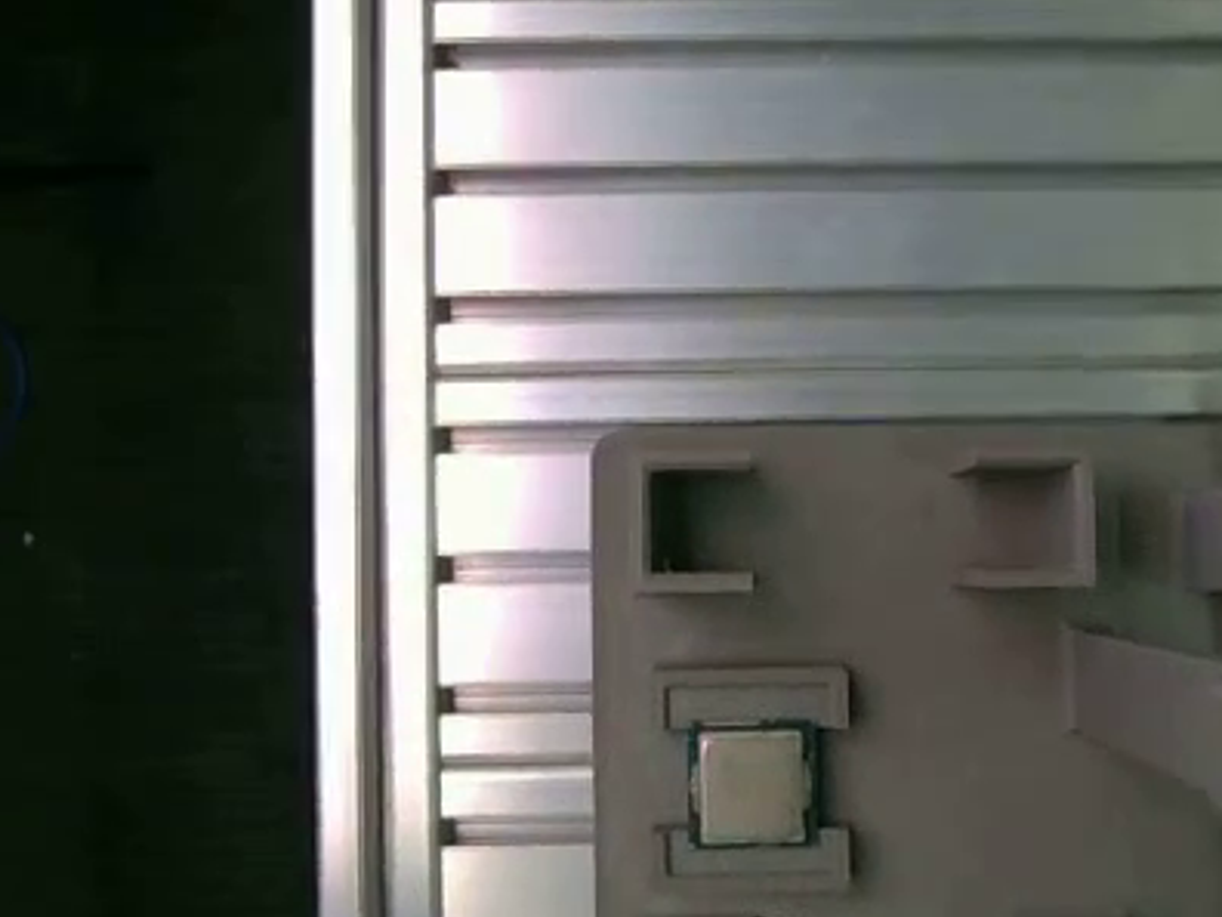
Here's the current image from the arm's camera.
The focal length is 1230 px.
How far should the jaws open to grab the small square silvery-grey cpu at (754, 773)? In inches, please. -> 1.4
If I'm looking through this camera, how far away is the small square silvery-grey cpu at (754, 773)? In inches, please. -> 13.9
